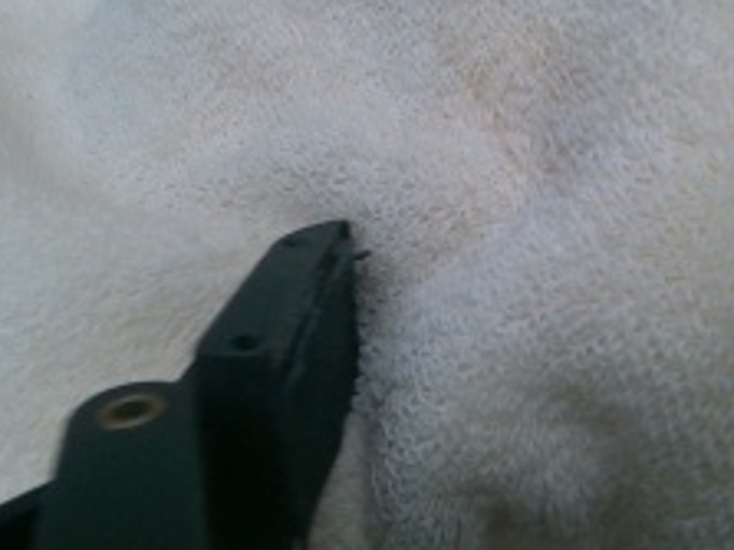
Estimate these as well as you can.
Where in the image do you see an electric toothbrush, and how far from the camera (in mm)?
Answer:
not in view
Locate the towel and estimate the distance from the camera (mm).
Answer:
x=511, y=136, 90 mm
